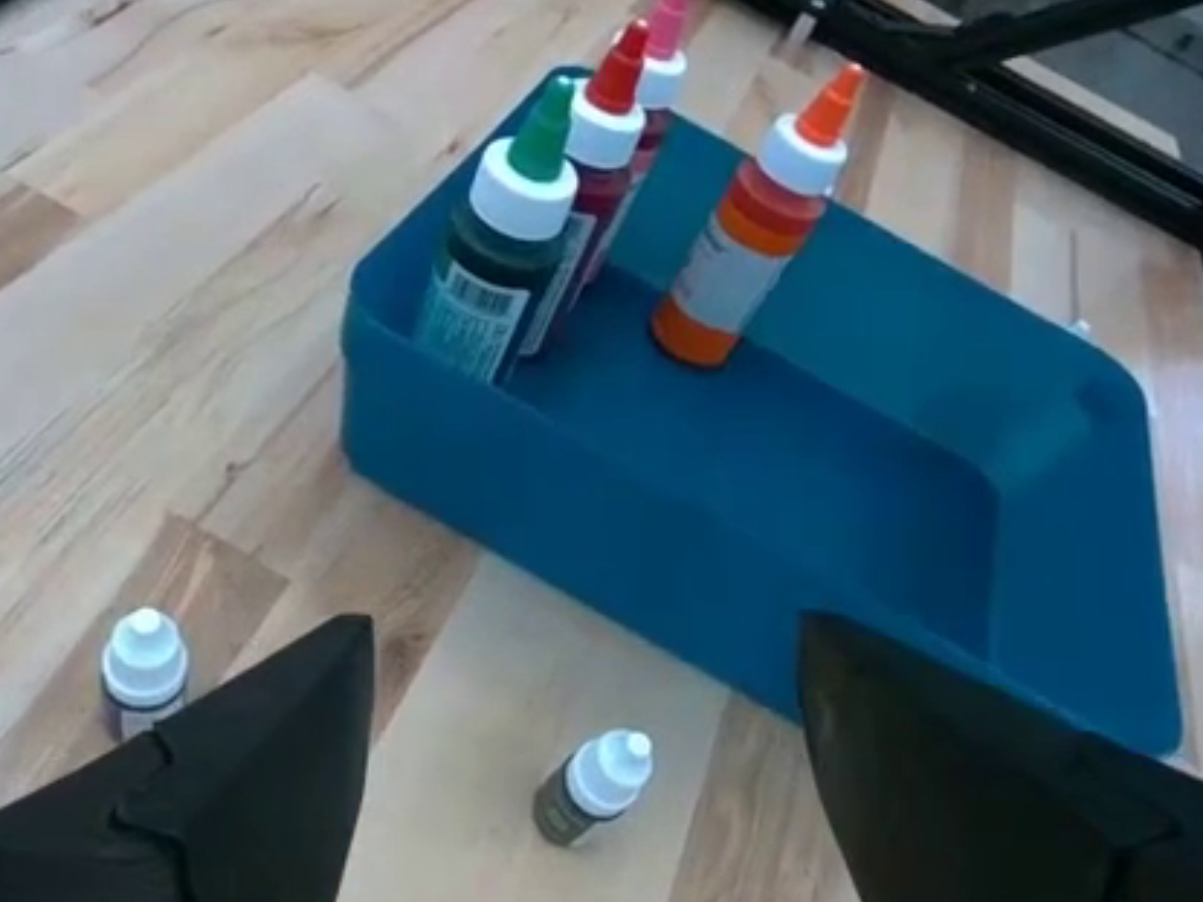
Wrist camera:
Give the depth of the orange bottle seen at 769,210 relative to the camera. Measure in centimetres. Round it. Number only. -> 32
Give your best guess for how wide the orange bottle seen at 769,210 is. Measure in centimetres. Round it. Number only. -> 3
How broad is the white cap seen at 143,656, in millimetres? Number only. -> 17
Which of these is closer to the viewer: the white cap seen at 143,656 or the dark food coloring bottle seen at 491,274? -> white cap
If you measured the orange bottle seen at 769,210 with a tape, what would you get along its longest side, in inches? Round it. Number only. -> 5
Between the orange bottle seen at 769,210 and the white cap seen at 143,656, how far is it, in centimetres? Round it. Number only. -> 25
